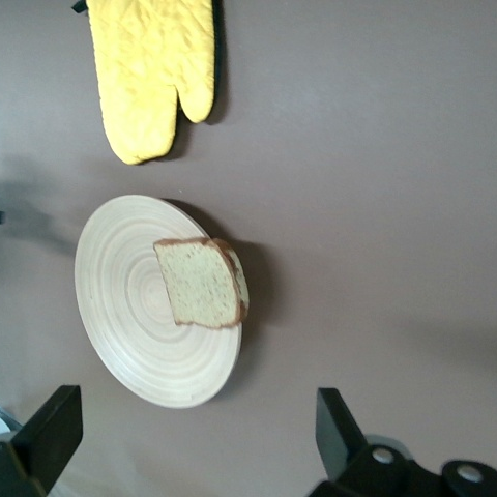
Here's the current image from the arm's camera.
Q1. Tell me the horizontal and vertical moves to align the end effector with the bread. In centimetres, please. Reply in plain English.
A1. You'd go 1.7 cm to the left and 0.4 cm up.

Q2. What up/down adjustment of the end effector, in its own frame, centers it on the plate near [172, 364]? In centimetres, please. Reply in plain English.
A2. The gripper's vertical error to the plate near [172, 364], expressed in its own frame, is 14.8 cm down.

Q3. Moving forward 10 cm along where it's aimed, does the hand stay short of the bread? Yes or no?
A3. Yes

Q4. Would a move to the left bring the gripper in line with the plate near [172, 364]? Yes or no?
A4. Yes

